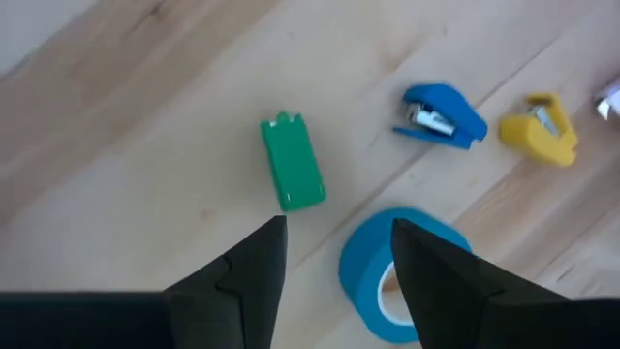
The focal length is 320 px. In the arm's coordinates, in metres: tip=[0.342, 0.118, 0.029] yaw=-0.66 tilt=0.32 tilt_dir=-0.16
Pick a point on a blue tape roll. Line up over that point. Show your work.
Blue tape roll: pixel (366, 260)
Where the gripper would land: (307, 198)
Offset right in the image ≈ 0.021 m
Offset up in the image ≈ -0.024 m
Image right, in the arm's axes = (cos(yaw), sin(yaw)) = (cos(-0.66), sin(-0.66)) = (0.790, -0.613)
Image up, in the arm's axes = (-sin(yaw), cos(yaw)) = (0.613, 0.790)
Move = offset right × image right + offset up × image up = 0.021 × (0.790, -0.613) + (-0.024) × (0.613, 0.790) = (0.002, -0.032) m
Target = tip + move = (0.342, 0.118) + (0.002, -0.032) = (0.344, 0.086) m
Length of the move = √(0.002² + (-0.032)²) = 0.032 m
Lined up before moving (within 0.02 m)? 0.032 ≥ 0.02, so no
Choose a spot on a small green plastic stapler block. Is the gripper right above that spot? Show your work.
Small green plastic stapler block: pixel (297, 179)
Where the gripper would land: (307, 198)
Offset right in the image ≈ -0.010 m
Offset up in the image ≈ 0.015 m
Image right, in the arm's axes = (cos(yaw), sin(yaw)) = (cos(-0.66), sin(-0.66)) = (0.790, -0.613)
Image up, in the arm's axes = (-sin(yaw), cos(yaw)) = (0.613, 0.790)
Move = offset right × image right + offset up × image up = -0.010 × (0.790, -0.613) + 0.015 × (0.613, 0.790) = (0.001, 0.018) m
Target = tip + move = (0.342, 0.118) + (0.001, 0.018) = (0.343, 0.136) m
Length of the move = √(0.001² + 0.018²) = 0.018 m
Lined up (within 0.02 m)? 0.018 < 0.02, so yes
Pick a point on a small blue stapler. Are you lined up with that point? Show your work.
Small blue stapler: pixel (450, 124)
Where the gripper would land: (307, 198)
Offset right in the image ≈ 0.063 m
Offset up in the image ≈ 0.034 m
Image right, in the arm's axes = (cos(yaw), sin(yaw)) = (cos(-0.66), sin(-0.66)) = (0.790, -0.613)
Image up, in the arm's axes = (-sin(yaw), cos(yaw)) = (0.613, 0.790)
Move = offset right × image right + offset up × image up = 0.063 × (0.790, -0.613) + 0.034 × (0.613, 0.790) = (0.071, -0.012) m
Target = tip + move = (0.342, 0.118) + (0.071, -0.012) = (0.413, 0.106) m
Length of the move = √(0.071² + (-0.012)²) = 0.072 m
Lined up (within 0.02 m)? 0.072 ≥ 0.02, so no
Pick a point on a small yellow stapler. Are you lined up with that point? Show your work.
Small yellow stapler: pixel (537, 132)
Where the gripper would land: (307, 198)
Offset right in the image ≈ 0.113 m
Offset up in the image ≈ 0.031 m
Image right, in the arm's axes = (cos(yaw), sin(yaw)) = (cos(-0.66), sin(-0.66)) = (0.790, -0.613)
Image up, in the arm's axes = (-sin(yaw), cos(yaw)) = (0.613, 0.790)
Move = offset right × image right + offset up × image up = 0.113 × (0.790, -0.613) + 0.031 × (0.613, 0.790) = (0.108, -0.045) m
Target = tip + move = (0.342, 0.118) + (0.108, -0.045) = (0.450, 0.073) m
Length of the move = √(0.108² + (-0.045)²) = 0.117 m
Lined up (within 0.02 m)? 0.117 ≥ 0.02, so no
